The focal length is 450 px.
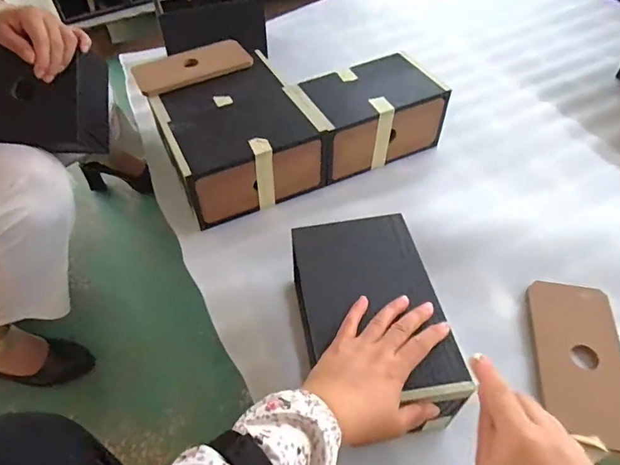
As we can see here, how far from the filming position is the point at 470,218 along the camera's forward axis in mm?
686

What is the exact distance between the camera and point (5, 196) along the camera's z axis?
20.02 inches

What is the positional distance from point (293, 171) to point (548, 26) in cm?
78.5

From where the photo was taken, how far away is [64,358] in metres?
0.771

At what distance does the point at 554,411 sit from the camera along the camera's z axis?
49.7 cm

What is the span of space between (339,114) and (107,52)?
1235mm

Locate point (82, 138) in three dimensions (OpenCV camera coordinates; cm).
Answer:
(-33.2, -13.7, 62.7)

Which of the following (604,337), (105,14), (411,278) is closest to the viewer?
(411,278)

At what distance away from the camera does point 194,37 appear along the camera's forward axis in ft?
3.017

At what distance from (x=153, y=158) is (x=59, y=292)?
0.894 feet

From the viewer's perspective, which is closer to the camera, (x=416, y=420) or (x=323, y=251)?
(x=416, y=420)

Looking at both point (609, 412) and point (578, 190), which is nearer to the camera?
point (609, 412)

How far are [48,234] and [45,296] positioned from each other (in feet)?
0.376

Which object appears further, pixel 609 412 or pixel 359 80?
pixel 359 80

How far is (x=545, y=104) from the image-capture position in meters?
0.842

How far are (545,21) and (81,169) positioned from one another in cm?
116.4

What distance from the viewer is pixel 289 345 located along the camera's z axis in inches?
22.06

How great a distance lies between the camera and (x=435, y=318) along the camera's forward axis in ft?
1.460

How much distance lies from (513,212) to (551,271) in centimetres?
10.7

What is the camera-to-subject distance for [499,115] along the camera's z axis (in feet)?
2.686

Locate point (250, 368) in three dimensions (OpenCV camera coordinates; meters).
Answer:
(-0.071, 0.163, 0.528)

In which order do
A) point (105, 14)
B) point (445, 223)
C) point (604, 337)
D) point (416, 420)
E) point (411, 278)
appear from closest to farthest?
point (416, 420) → point (411, 278) → point (604, 337) → point (445, 223) → point (105, 14)

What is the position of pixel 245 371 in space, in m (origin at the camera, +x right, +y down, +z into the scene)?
(-0.077, 0.165, 0.524)
